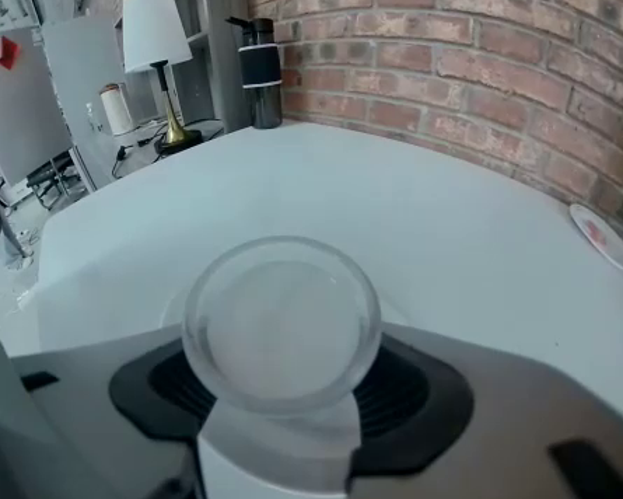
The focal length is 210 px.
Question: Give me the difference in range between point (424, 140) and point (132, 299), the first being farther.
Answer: 22.5cm

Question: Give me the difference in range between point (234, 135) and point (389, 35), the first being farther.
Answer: 15.5cm

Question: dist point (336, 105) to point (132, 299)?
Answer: 51.1cm

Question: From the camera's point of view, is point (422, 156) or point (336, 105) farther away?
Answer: Point (336, 105)

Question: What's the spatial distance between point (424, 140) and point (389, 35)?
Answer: 21.3cm

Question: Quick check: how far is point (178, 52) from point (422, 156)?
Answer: 53.0cm

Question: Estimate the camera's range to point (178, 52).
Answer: 27.0cm

